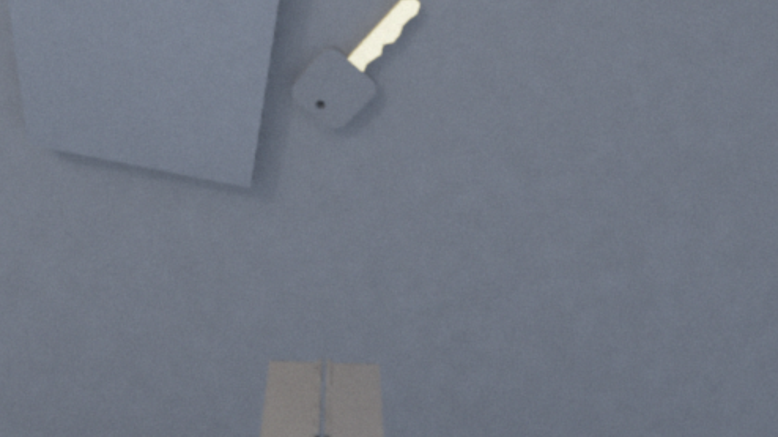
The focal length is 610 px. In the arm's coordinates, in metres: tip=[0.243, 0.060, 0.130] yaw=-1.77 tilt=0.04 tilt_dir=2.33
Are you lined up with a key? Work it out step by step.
Key: pixel (347, 71)
Spot straight below the gripper: (342, 66)
Gap right in the image ≈ 0.003 m
Gap up in the image ≈ -0.003 m
Image right, in the arm's axes = (cos(yaw), sin(yaw)) = (cos(-1.77), sin(-1.77)) = (-0.198, -0.980)
Image up, in the arm's axes = (-sin(yaw), cos(yaw)) = (0.980, -0.198)
Move = gap right × image right + gap up × image up = 0.003 × (-0.198, -0.980) + (-0.003) × (0.980, -0.198) = (-0.004, -0.002) m
Goal = tip + move = (0.243, 0.060) + (-0.004, -0.002) = (0.239, 0.058) m
Length of the move = √((-0.004)² + (-0.002)²) = 0.004 m
Lined up (within 0.02 m)? 0.004 < 0.02, so yes
